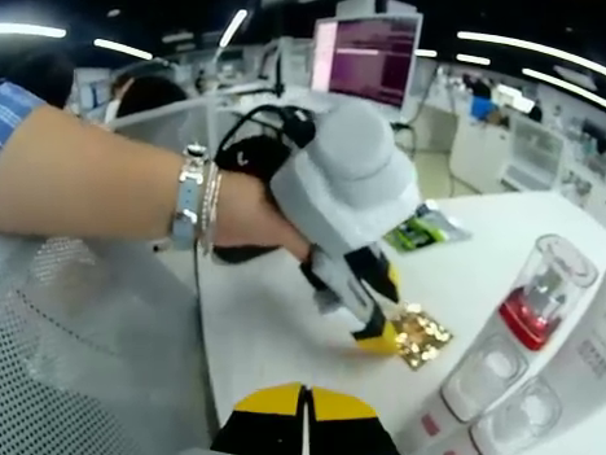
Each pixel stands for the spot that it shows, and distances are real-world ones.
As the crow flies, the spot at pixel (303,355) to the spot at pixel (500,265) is 32.8 centimeters.
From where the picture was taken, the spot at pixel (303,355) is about 22.8 centimeters away.
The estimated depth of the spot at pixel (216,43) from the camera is 339.9 centimeters.
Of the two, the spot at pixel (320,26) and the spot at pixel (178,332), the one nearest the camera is the spot at pixel (178,332).
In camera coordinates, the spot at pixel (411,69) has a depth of 46.0 centimeters.
